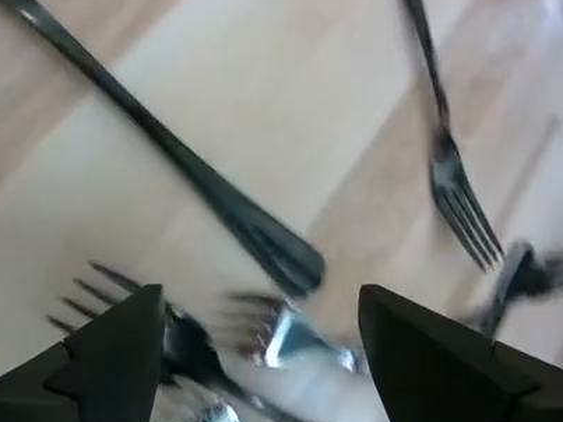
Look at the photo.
Work out how far left or right the dark fork at (206, 182) is from the claw. (Unit: mm) No need to be exact. Use signs: + is right. -15
How much reach is still needed along the approach axis to get level with the dark fork at (206, 182)? (Unit: mm) No need to be exact. 42
